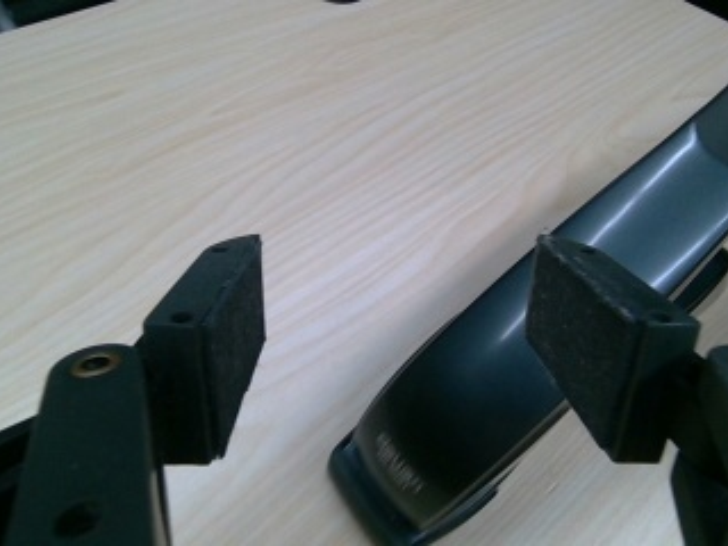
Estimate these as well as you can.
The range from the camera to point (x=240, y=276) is 9.0 cm.
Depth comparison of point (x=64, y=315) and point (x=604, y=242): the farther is point (x=64, y=315).
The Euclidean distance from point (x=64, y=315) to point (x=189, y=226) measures 7.4 cm.
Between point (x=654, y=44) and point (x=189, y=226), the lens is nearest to point (x=189, y=226).
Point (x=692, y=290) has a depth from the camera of 24.1 cm.
